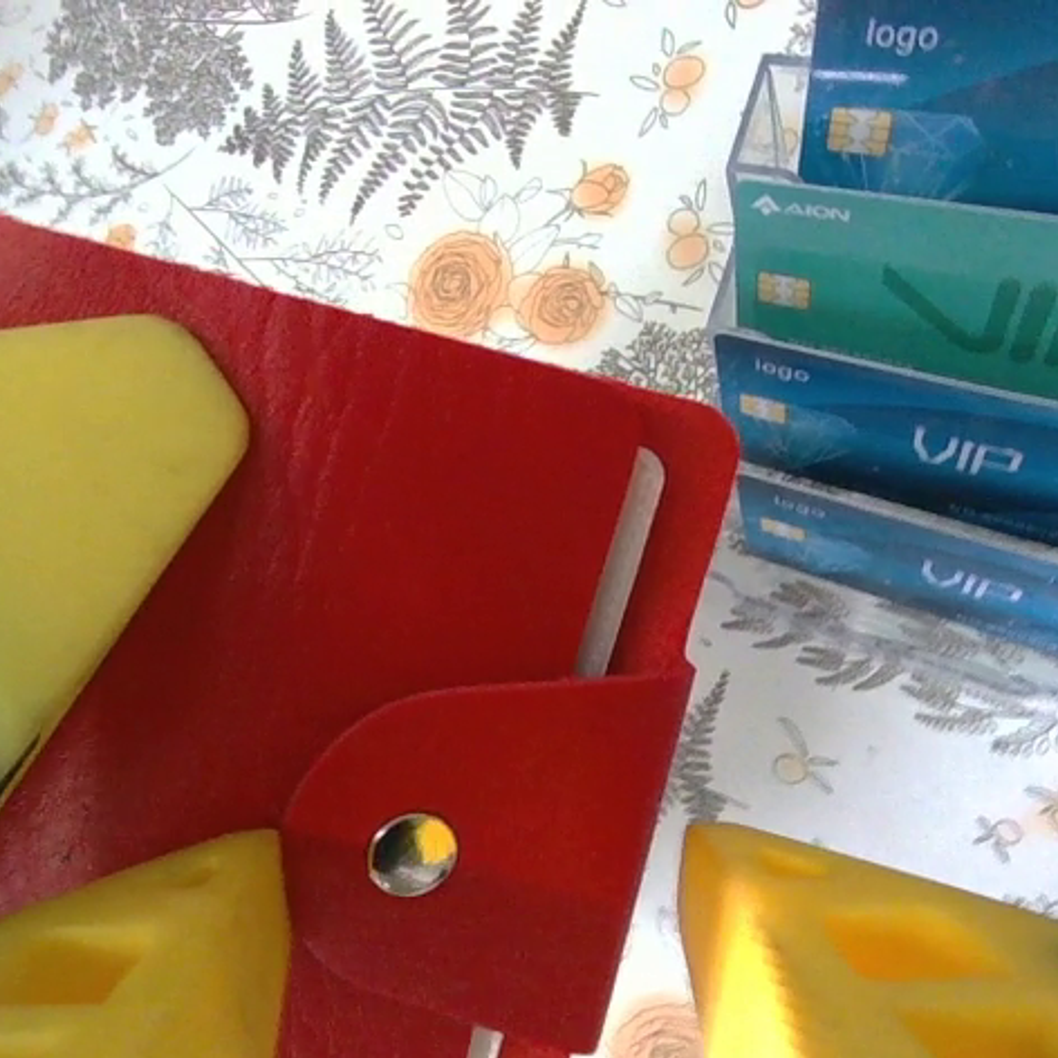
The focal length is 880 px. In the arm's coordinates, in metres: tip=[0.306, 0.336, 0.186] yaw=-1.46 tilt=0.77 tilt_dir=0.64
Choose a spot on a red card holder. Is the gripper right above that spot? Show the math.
Red card holder: pixel (348, 660)
Spot straight below the gripper: (488, 870)
Gap right in the image ≈ -0.009 m
Gap up in the image ≈ 0.022 m
Image right, in the arm's axes = (cos(yaw), sin(yaw)) = (cos(-1.46), sin(-1.46)) = (0.111, -0.994)
Image up, in the arm's axes = (-sin(yaw), cos(yaw)) = (0.994, 0.111)
Move = gap right × image right + gap up × image up = -0.009 × (0.111, -0.994) + 0.022 × (0.994, 0.111) = (0.021, 0.011) m
New position = tip + move = (0.306, 0.336) + (0.021, 0.011) = (0.327, 0.347) m
Distance to move = √(0.021² + 0.011²) = 0.024 m
Lined up (within 0.02 m)? 0.024 ≥ 0.02, so no
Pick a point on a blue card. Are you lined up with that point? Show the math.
Blue card: pixel (1032, 469)
Spot straight below the gripper: (488, 870)
Gap right in the image ≈ 0.069 m
Gap up in the image ≈ 0.063 m
Image right, in the arm's axes = (cos(yaw), sin(yaw)) = (cos(-1.46), sin(-1.46)) = (0.111, -0.994)
Image up, in the arm's axes = (-sin(yaw), cos(yaw)) = (0.994, 0.111)
Move = gap right × image right + gap up × image up = 0.069 × (0.111, -0.994) + 0.063 × (0.994, 0.111) = (0.070, -0.062) m
New position = tip + move = (0.306, 0.336) + (0.070, -0.062) = (0.376, 0.274) m
Distance to move = √(0.070² + (-0.062)²) = 0.094 m
Lined up (within 0.02 m)? 0.094 ≥ 0.02, so no
